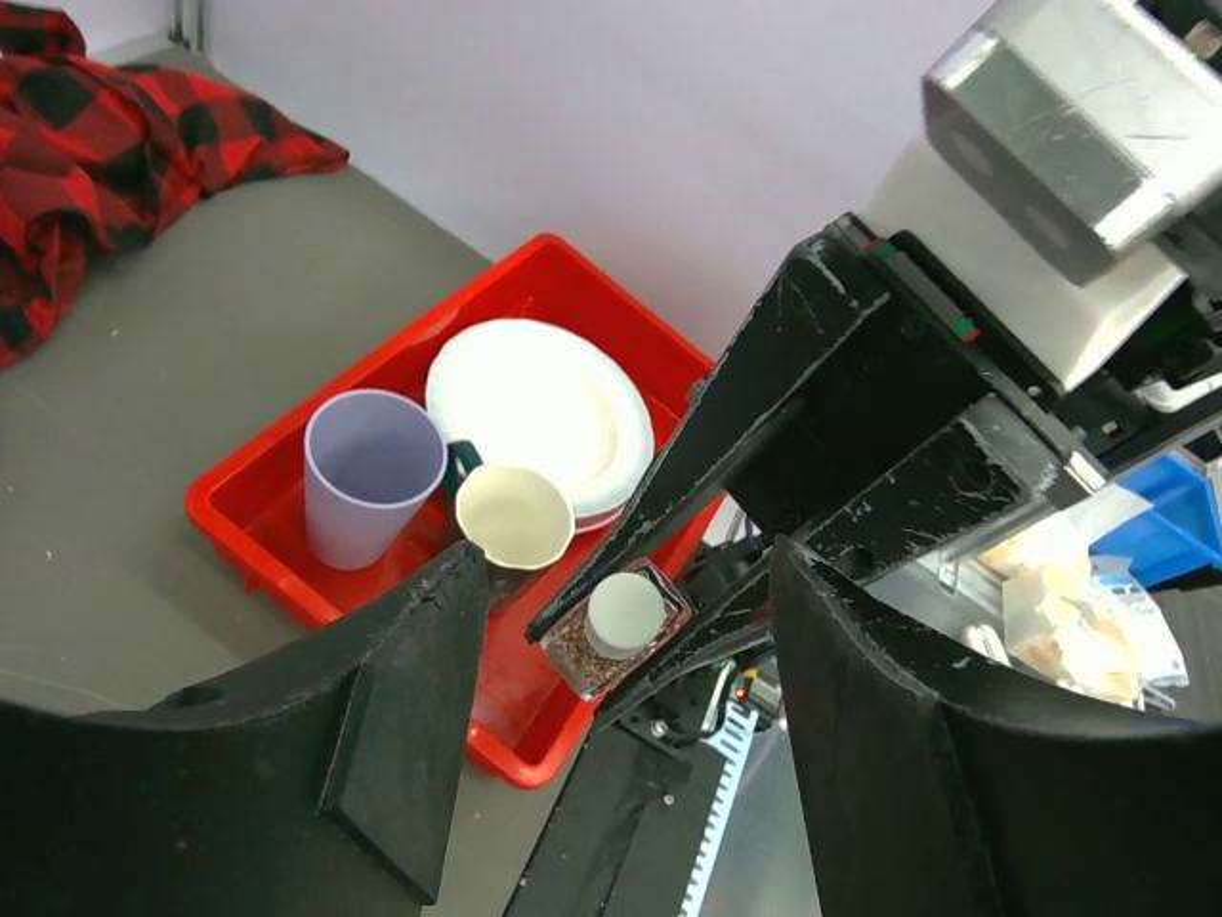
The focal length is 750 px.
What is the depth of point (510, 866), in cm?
49.8
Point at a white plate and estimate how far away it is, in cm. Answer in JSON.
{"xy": [547, 409], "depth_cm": 68.9}
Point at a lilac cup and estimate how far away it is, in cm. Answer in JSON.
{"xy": [375, 470], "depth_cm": 53.1}
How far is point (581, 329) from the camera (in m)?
0.772
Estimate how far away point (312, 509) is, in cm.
48.6
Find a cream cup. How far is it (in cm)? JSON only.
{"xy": [510, 518], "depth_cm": 51.4}
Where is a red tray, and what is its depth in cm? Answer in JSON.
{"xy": [266, 518], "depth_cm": 54.0}
